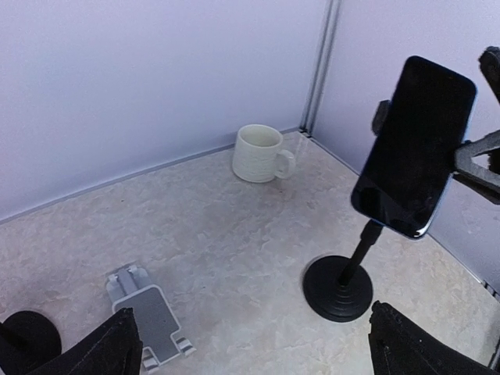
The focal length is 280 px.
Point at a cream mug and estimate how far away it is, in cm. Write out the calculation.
Location: (261, 160)
Endpoints: (233, 153), (291, 153)
Apparent span = 291 - 233 = 58 px
True span ≈ 11.4 cm
Distance from the camera = focal length * true span / apparent span = 280 * 11.4 / 58 = 55.0 cm
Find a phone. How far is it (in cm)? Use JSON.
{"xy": [405, 176], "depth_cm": 19.4}
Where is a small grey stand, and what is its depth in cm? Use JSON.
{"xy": [164, 345], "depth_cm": 28.4}
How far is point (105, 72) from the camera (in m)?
0.407
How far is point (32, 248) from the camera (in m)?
0.365
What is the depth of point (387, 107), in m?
0.204
